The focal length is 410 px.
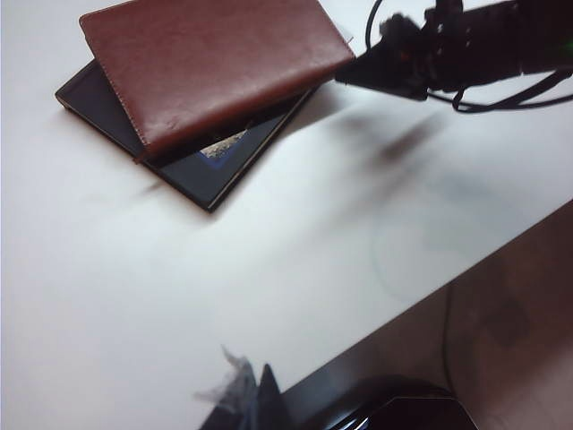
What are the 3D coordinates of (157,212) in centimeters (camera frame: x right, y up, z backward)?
(-12.6, 0.3, -37.4)

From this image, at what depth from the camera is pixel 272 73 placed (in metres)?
0.383

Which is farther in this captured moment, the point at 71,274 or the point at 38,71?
the point at 38,71

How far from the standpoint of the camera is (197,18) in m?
0.388

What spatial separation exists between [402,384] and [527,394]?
0.351m

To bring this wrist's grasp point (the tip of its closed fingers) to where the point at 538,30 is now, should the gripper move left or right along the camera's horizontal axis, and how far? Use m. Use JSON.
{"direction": "right", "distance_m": 0.171}

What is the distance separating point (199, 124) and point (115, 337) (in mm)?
194

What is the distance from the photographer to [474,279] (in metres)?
1.188

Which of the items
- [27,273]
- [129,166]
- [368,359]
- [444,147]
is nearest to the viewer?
[27,273]

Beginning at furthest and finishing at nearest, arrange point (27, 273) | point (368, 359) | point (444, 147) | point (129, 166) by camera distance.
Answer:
point (368, 359) > point (444, 147) > point (129, 166) > point (27, 273)

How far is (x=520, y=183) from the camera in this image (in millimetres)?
436

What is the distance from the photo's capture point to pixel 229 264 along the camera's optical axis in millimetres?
369

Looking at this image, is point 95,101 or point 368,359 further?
point 368,359

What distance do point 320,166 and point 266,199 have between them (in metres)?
0.066

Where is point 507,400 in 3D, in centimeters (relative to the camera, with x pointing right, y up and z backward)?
(56.9, -49.3, -108.9)

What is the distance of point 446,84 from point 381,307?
0.200 meters

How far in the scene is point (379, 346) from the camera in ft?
3.587

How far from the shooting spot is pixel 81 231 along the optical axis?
36.0cm

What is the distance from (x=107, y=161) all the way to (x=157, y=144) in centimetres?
6.6

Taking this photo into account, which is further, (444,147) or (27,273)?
(444,147)

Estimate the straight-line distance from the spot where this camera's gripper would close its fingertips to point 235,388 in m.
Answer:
0.269

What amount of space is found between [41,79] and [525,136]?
1.671ft

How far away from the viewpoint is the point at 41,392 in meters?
0.320

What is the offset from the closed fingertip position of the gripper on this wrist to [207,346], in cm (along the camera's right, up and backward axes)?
(-6.5, -7.3, -25.1)

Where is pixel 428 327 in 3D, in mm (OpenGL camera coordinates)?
(371, -308, -1127)

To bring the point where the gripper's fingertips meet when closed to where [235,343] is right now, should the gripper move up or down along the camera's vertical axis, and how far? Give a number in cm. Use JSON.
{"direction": "down", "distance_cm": 7.2}

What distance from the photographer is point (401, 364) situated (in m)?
1.087
